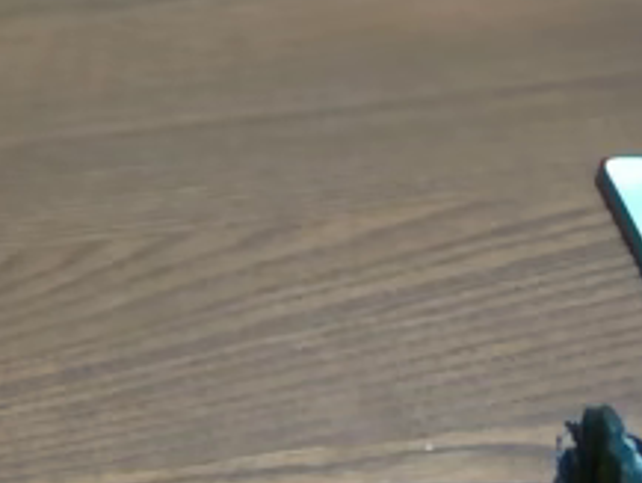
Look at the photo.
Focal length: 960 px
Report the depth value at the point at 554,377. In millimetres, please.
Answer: 357 mm
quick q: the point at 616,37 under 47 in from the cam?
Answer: yes
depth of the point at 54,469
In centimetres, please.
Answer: 31.0 cm
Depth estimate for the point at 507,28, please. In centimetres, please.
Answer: 57.6 cm
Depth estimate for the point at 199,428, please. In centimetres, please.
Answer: 32.9 cm
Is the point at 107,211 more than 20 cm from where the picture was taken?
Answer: yes
